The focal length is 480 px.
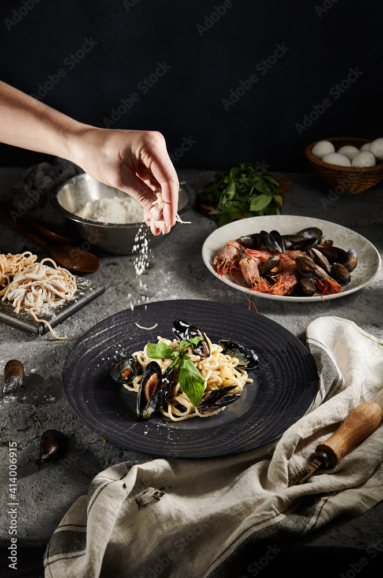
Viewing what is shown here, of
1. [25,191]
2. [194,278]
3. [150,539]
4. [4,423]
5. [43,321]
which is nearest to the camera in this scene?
[150,539]

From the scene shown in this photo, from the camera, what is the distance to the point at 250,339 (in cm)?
189

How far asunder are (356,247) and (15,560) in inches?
80.3

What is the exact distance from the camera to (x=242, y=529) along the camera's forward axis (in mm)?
1188

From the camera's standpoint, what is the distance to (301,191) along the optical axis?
3418mm

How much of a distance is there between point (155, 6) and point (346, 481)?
316 cm

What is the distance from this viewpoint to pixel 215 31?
10.8 ft

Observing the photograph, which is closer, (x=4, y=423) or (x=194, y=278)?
(x=4, y=423)

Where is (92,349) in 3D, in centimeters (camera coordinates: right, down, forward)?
(-37, 23, 180)

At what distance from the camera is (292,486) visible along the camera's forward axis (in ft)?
4.35

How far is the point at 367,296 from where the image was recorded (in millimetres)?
2303

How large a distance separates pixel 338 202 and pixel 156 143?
6.02 ft

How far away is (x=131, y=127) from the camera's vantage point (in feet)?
12.3

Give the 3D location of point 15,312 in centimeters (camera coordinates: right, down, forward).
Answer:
(-76, 10, 207)

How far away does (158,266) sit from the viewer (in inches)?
102

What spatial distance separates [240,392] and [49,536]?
0.73m

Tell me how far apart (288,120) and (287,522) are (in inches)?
121

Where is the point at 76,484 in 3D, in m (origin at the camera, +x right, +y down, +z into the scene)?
(-0.34, 0.57, 1.41)

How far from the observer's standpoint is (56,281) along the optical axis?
85.0 inches

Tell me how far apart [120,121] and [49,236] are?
5.08 ft

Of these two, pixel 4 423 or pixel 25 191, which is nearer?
pixel 4 423

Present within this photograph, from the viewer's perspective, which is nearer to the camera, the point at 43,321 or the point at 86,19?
the point at 43,321

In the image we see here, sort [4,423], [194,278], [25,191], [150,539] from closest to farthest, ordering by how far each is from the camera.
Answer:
1. [150,539]
2. [4,423]
3. [194,278]
4. [25,191]
